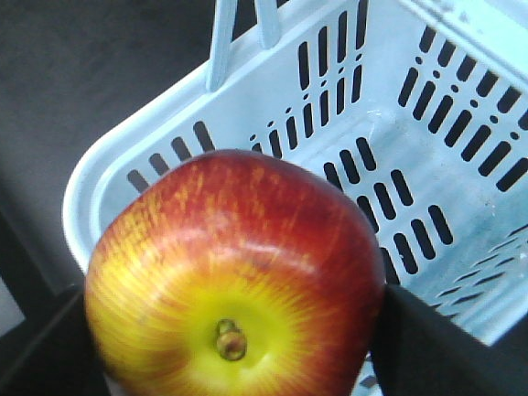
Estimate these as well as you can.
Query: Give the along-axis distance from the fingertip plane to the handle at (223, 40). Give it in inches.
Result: 5.0 inches
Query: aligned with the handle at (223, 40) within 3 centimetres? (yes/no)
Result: no
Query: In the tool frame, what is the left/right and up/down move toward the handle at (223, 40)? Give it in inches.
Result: 0.2 inches to the left, 2.6 inches up
